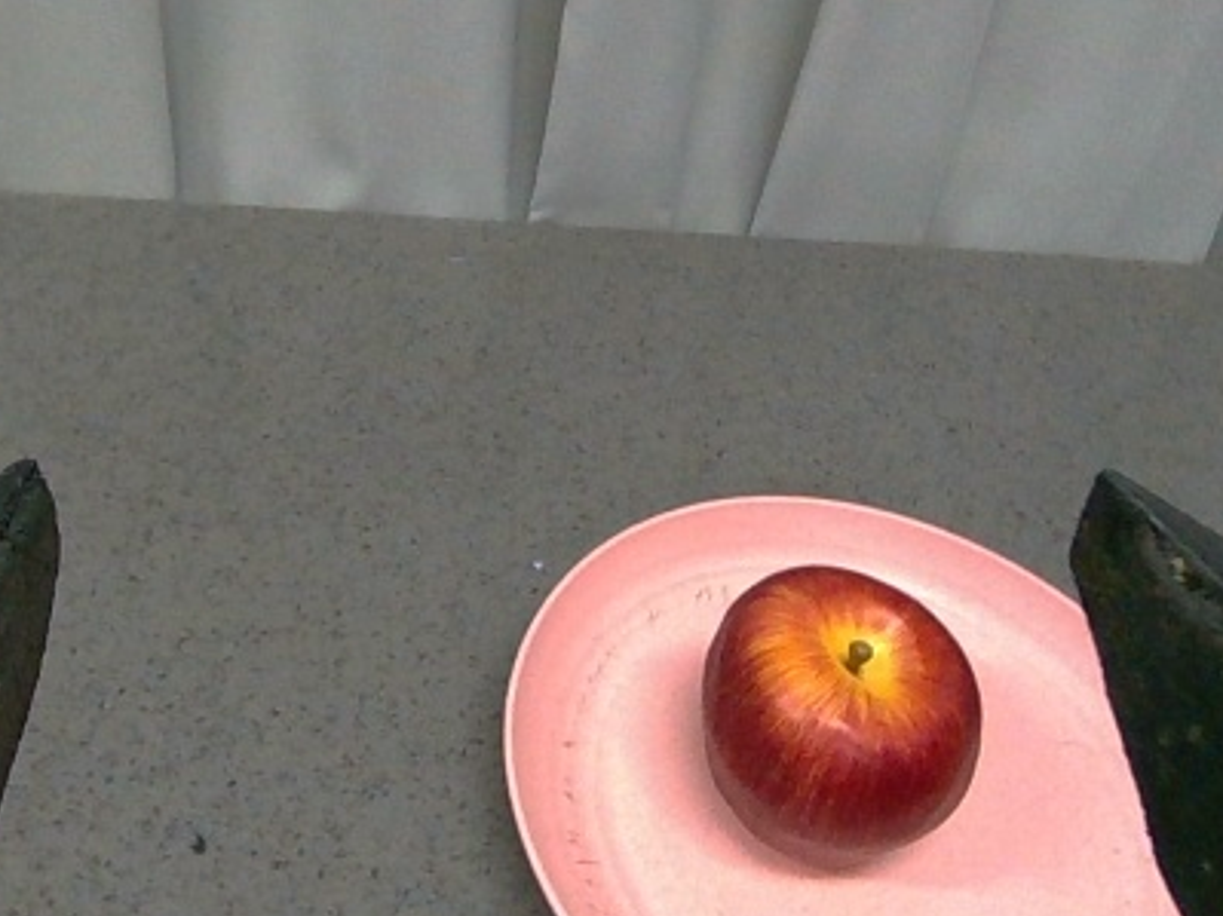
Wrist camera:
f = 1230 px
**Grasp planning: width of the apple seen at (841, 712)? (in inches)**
3.1 inches

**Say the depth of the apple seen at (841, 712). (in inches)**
13.3 inches

